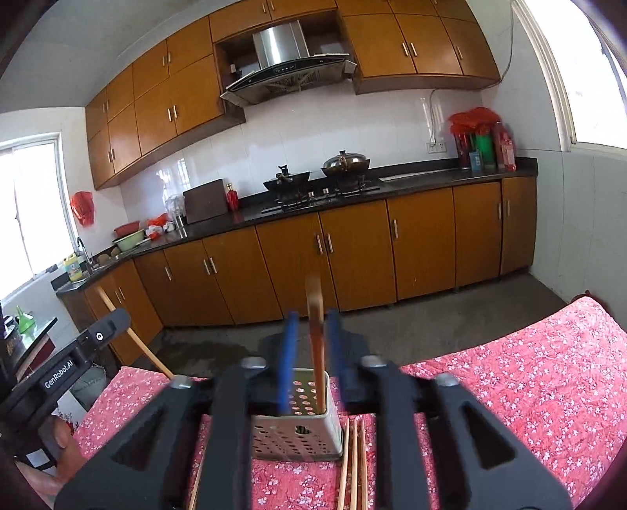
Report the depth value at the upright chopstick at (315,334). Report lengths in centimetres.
12.0 cm

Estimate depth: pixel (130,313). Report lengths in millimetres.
1429 mm

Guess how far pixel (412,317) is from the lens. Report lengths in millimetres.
1366 mm

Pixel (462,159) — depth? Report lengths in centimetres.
148.3 cm

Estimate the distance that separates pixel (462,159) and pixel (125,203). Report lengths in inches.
126.6 in

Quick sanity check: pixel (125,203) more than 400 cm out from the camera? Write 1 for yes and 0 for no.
0

